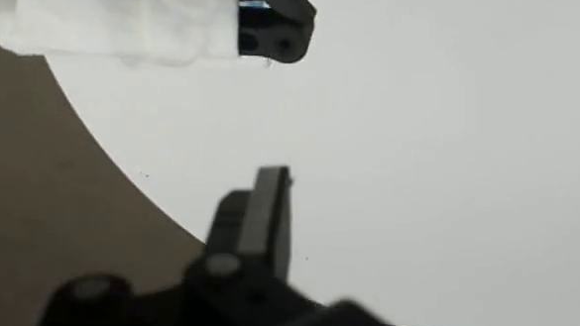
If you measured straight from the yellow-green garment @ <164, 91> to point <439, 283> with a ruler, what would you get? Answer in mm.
Not in view
